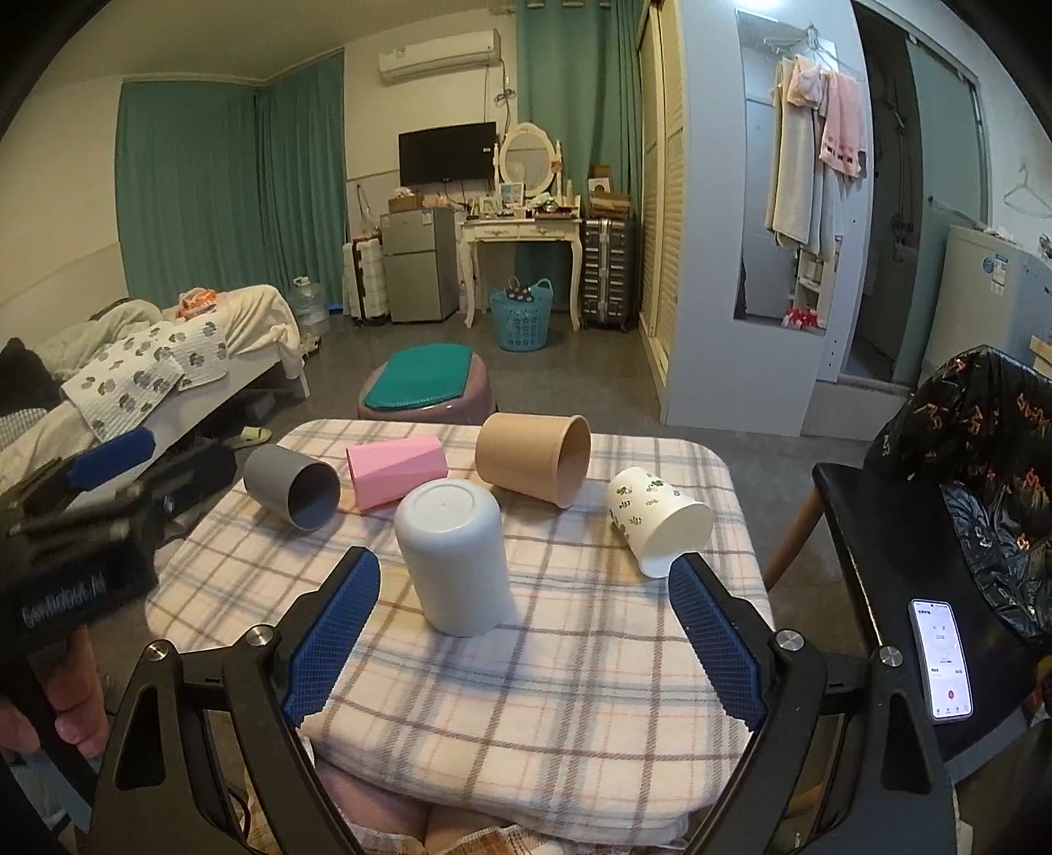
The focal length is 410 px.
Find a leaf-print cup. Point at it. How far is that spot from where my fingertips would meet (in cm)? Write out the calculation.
Where the fingertips would meet: at (529, 554), depth ≈ 12.9 cm
Leaf-print cup: at (663, 523), depth ≈ 27.7 cm
Forward = object depth - fingertip depth = 27.7 - 12.9 = 14.8 cm
Right of the fingertips ≈ 9.8 cm
Down from the fingertips ≈ 2.2 cm
Straight-line distance = √(forward² + right² + down²) = √(14.8² + 9.8² + 2.2²) = 17.9 cm
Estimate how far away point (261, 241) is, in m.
2.779
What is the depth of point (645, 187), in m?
2.107
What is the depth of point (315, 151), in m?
2.410
